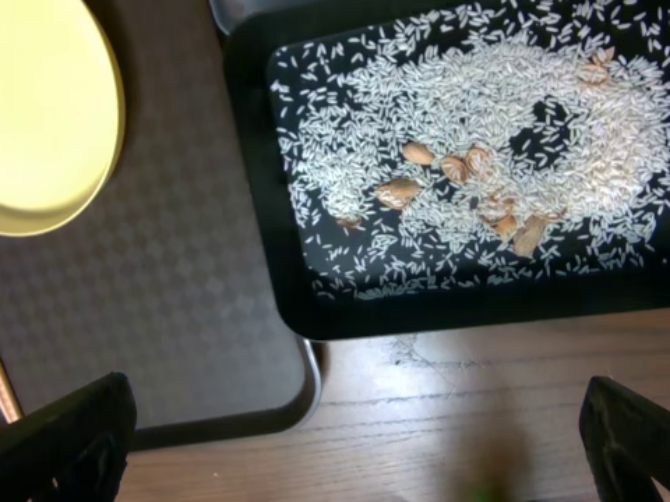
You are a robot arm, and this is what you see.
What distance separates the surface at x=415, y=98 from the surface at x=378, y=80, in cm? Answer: About 2.4 cm.
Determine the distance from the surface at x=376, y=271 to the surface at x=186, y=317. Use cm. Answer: About 14.6 cm.
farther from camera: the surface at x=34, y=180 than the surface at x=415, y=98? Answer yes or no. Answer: Yes.
